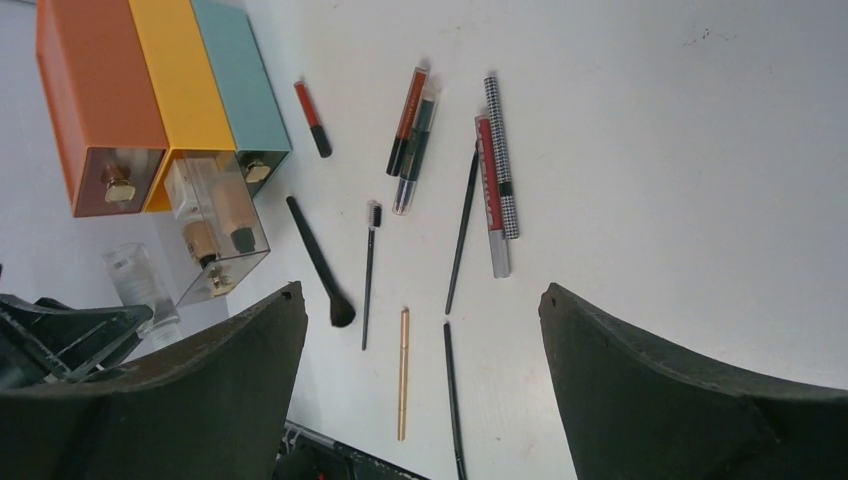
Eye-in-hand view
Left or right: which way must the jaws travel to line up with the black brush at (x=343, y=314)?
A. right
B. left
B
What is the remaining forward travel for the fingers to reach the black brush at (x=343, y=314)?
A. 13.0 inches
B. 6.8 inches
B
